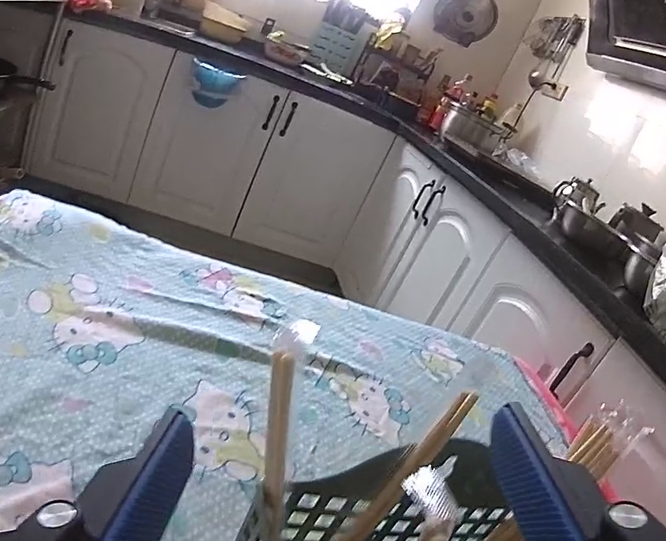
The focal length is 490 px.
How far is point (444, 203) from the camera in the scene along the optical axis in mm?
1319

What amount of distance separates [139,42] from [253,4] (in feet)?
2.32

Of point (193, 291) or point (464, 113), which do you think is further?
point (464, 113)

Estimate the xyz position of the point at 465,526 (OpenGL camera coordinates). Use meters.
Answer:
(0.080, -0.152, -0.259)

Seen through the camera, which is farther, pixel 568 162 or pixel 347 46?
pixel 347 46

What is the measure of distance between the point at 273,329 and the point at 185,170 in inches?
50.99

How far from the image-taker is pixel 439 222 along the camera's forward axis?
1.32 meters

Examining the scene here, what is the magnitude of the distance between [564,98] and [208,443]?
1925 mm

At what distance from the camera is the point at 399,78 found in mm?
2075

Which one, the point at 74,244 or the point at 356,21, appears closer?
the point at 74,244

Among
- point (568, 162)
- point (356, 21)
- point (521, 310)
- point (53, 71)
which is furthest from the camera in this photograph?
point (356, 21)

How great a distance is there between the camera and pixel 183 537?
0.27m

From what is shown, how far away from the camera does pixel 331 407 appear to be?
456mm

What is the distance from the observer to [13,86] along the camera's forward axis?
1.20 m

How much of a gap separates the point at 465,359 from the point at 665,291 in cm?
32.2

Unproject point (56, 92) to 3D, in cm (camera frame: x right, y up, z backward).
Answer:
(-94.5, 62.3, -142.6)

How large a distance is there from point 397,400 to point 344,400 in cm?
7.1

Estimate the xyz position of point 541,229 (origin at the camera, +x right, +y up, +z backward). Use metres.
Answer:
(0.404, 0.083, -0.896)

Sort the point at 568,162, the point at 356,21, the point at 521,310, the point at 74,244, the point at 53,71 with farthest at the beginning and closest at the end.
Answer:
the point at 356,21 → the point at 568,162 → the point at 53,71 → the point at 521,310 → the point at 74,244

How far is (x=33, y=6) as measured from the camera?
4.079ft

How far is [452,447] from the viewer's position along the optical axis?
0.22 meters

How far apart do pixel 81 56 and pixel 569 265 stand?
1.56 meters

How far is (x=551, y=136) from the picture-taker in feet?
5.88
